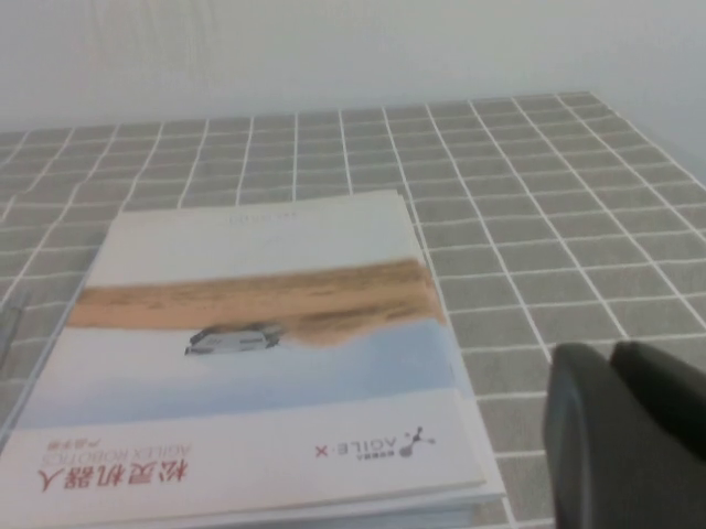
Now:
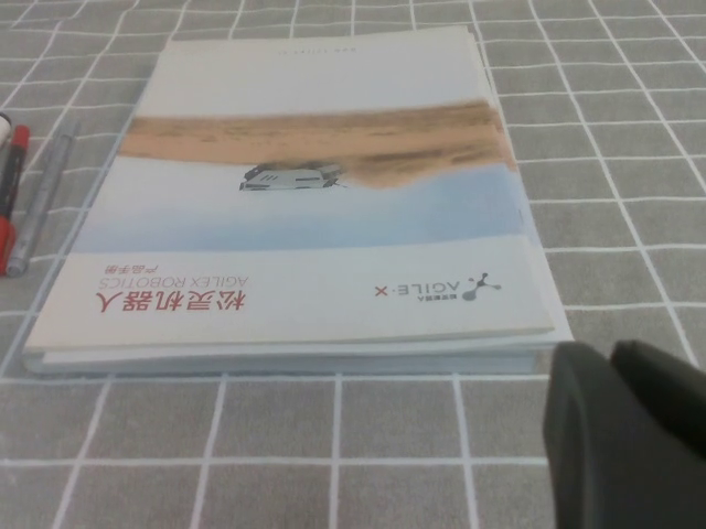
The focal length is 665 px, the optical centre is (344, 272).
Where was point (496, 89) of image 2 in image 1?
[427, 244]
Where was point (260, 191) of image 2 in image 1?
[205, 355]
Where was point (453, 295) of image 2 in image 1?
[391, 452]
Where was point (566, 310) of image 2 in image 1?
[498, 458]
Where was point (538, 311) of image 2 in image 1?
[471, 464]
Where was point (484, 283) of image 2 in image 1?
[420, 438]
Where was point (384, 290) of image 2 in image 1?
[324, 450]
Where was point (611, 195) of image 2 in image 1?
[536, 341]
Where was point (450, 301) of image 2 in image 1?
[388, 458]
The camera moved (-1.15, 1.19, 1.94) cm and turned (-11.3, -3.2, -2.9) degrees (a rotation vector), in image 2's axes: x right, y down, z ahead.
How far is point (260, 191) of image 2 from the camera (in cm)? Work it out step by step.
In image 1: (205, 355)
Lens distortion: small
Without the rotation = (205, 355) rotated by (11.3, 3.2, 2.9) degrees = (243, 217)
Parallax in y = 217 - 191 = 26 px
Pixels from centre = 217 - 272 = -55 px
Depth = (focal length × move down - pixels from centre × move ahead) / parallax = (665 × 1.19 - (-55) × 1.94) / 26 = (791.35 - (-106.7)) / 26 = 898.05 / 26 = 34.5 cm
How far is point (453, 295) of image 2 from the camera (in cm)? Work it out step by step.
In image 1: (391, 452)
Lens distortion: small
Without the rotation = (391, 452) rotated by (11.3, 3.2, 2.9) degrees = (421, 320)
Parallax in x = 421 - 453 = -32 px
Pixels from centre = 421 - 344 = 77 px
Depth = (focal length × move right - pixels from centre × move ahead) / parallax = (665 × (-1.15) - 77 × 1.94) / (-32) = (-764.75 - 149.38) / (-32) = -914.13 / (-32) = 28.6 cm
